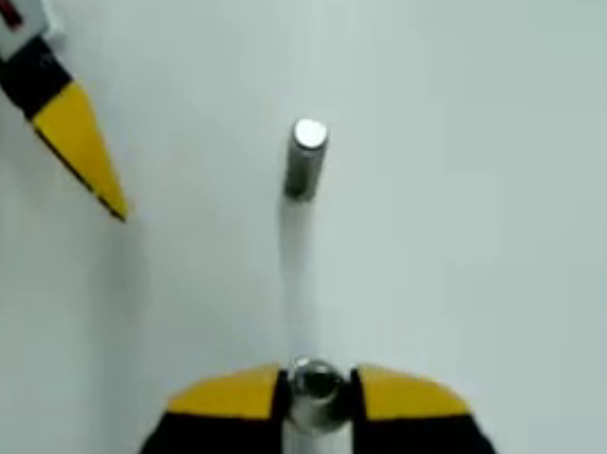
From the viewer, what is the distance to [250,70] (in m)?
0.247

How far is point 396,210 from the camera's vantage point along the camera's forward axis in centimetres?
23.0

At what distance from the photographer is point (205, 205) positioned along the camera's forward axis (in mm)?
223

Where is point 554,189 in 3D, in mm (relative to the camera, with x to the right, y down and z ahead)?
(141, -17, 240)

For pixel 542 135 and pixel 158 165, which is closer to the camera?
pixel 158 165

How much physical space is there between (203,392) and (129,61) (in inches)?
8.31

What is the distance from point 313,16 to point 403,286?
0.538ft

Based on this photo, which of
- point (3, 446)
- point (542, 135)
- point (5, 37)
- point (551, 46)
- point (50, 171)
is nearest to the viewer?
point (5, 37)

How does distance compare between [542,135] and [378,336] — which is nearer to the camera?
[378,336]

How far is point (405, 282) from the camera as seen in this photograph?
220 millimetres

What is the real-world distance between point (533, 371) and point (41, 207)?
259mm

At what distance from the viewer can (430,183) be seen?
0.235m

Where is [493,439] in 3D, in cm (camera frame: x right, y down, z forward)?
(8.9, 10.6, 20.0)

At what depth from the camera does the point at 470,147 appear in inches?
9.58

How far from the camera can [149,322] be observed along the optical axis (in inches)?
8.08

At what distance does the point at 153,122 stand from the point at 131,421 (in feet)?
0.487

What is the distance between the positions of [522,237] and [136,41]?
0.793 feet

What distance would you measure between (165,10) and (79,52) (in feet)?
0.191

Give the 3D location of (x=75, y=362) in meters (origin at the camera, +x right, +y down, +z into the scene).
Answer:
(-0.105, 0.067, 0.196)

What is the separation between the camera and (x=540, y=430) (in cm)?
20.1

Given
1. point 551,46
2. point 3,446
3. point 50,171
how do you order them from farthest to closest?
point 551,46, point 50,171, point 3,446

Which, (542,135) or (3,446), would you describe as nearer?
(3,446)

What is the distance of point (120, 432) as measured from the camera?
18.9cm
